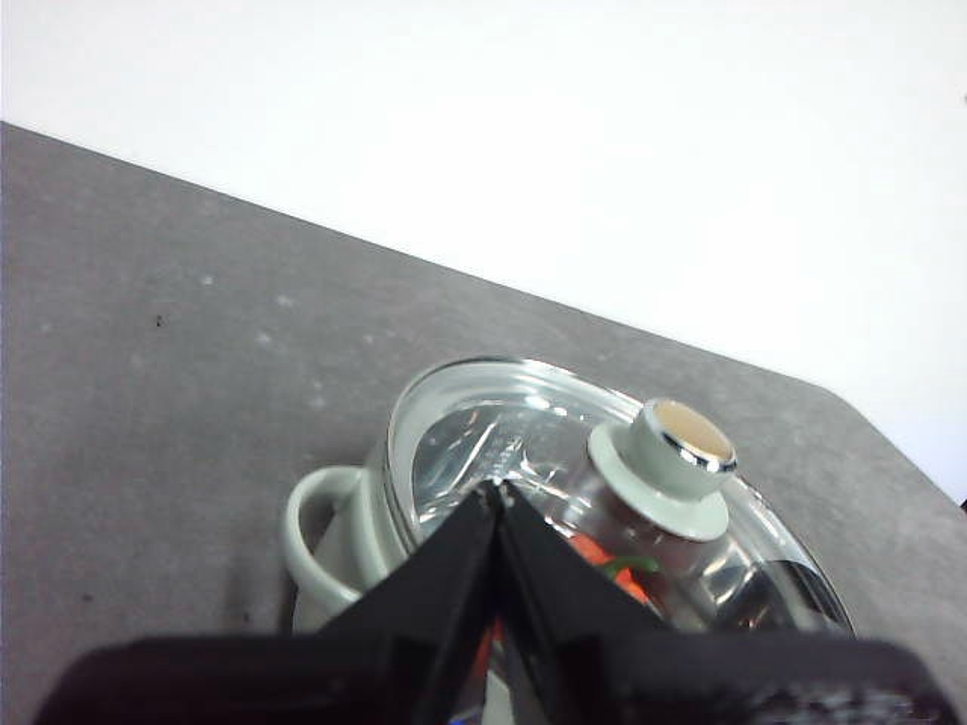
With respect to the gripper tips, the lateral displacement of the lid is 2.4 inches right.
